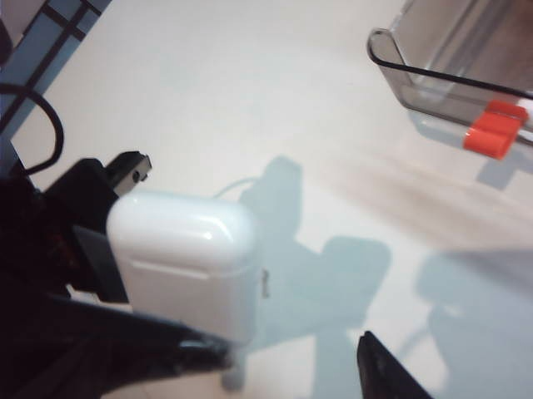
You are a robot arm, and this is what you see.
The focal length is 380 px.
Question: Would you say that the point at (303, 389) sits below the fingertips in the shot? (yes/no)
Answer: yes

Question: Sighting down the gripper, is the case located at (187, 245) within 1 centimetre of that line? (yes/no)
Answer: no

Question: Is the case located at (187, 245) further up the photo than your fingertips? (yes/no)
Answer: yes

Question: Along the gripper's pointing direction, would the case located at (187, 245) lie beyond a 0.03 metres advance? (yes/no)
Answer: no

